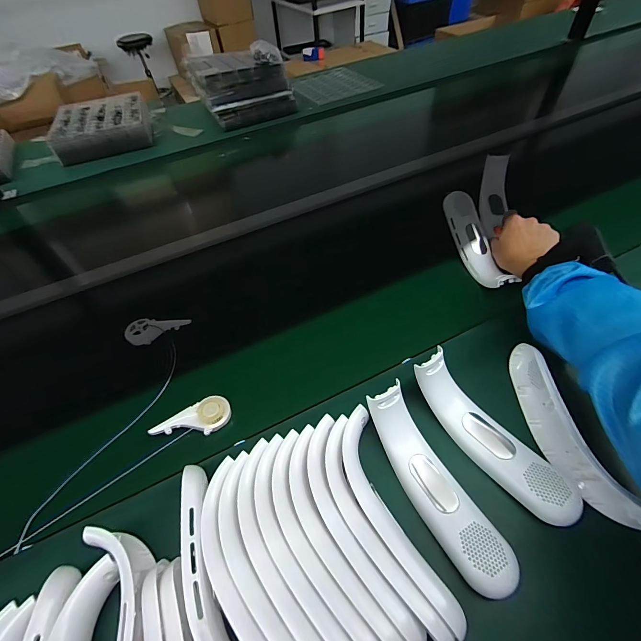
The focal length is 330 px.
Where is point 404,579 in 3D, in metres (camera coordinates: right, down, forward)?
(0.068, 0.210, 0.267)

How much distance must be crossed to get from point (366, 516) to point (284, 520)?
75mm

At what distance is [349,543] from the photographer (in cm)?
28.4

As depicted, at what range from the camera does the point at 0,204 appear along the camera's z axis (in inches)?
32.20

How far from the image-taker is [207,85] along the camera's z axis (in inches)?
38.34

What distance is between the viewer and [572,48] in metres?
1.285

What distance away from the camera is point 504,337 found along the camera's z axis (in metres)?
0.497

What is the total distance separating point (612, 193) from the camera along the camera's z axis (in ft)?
3.100

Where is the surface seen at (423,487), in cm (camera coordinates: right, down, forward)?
(10.5, 17.0, 33.4)

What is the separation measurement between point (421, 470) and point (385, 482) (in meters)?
0.041

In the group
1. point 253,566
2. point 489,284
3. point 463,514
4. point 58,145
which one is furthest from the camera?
point 58,145

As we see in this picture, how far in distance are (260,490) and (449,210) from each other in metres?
0.525

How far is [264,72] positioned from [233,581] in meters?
1.195

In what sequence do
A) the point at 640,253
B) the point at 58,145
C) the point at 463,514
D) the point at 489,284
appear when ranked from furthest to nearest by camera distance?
the point at 58,145
the point at 640,253
the point at 489,284
the point at 463,514

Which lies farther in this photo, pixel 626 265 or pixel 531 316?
pixel 626 265

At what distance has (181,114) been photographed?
3.715 ft

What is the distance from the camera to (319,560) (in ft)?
0.916

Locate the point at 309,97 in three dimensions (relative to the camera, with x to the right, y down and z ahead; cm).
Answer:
(-3.7, -73.2, 108.0)

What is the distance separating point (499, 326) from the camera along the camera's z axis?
0.506 metres

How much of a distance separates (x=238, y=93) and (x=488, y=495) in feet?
3.734

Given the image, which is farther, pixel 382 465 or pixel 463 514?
pixel 382 465

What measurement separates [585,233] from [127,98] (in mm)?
1278

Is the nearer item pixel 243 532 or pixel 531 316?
pixel 243 532
